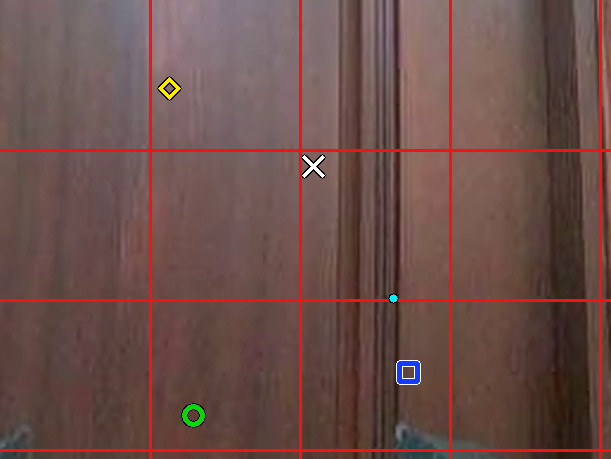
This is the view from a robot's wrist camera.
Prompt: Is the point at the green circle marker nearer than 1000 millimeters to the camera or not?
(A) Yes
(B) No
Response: (A)

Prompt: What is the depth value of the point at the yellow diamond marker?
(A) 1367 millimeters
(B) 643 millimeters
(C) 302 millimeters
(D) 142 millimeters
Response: (B)

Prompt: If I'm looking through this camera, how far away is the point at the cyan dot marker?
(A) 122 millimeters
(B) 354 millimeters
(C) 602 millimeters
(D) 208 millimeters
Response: (C)

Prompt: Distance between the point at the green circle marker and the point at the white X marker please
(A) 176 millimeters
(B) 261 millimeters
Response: (A)

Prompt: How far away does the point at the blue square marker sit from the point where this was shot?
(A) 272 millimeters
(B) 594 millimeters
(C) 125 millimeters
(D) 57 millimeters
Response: (B)

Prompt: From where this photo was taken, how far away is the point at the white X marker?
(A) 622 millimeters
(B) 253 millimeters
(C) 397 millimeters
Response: (A)

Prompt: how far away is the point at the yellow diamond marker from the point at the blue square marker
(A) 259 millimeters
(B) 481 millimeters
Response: (A)

